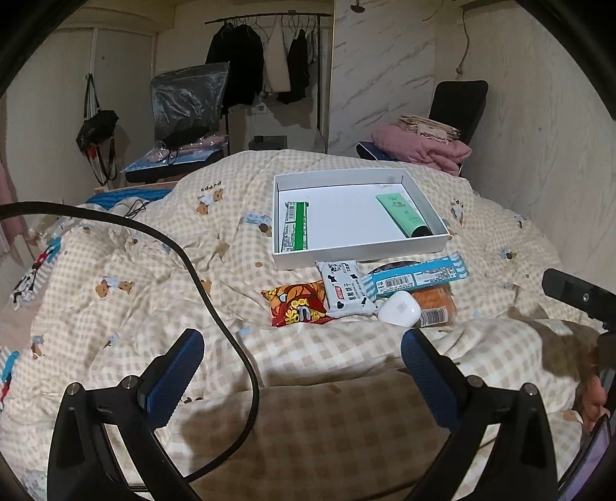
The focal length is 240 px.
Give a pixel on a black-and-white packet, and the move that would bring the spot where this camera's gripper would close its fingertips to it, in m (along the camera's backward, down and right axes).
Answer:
(344,294), offset (-0.128, 0.000, 0.048)

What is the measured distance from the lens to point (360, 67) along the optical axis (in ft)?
3.332

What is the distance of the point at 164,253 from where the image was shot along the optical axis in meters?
0.400

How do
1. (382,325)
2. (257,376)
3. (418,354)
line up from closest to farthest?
(418,354) < (257,376) < (382,325)

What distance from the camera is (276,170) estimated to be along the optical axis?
18.44 inches

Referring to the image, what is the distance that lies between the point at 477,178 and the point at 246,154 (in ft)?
3.276

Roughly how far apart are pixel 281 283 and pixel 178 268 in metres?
0.194

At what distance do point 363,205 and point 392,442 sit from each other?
0.378m

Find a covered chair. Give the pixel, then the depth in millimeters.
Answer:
(184, 100), 953 millimeters

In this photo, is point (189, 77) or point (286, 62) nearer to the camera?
point (189, 77)

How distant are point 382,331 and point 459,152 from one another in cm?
91.4

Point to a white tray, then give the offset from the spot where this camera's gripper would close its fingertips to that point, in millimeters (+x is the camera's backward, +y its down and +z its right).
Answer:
[362,252], offset (-187, -49, 83)

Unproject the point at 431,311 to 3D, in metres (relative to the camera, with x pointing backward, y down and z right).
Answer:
(-0.239, 0.056, 0.149)

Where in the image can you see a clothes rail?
(269, 15)

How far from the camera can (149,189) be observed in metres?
0.736

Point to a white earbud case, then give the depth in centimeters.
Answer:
(399,308), 24.5 centimeters

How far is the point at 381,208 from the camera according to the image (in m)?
0.398

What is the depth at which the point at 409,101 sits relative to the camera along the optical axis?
1.120 meters

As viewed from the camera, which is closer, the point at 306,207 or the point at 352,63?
the point at 306,207

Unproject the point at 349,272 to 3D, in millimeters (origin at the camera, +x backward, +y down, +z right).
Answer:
(-291, 11, 59)

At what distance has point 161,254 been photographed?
0.402 metres

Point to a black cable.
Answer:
[192,265]

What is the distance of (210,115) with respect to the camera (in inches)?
40.39
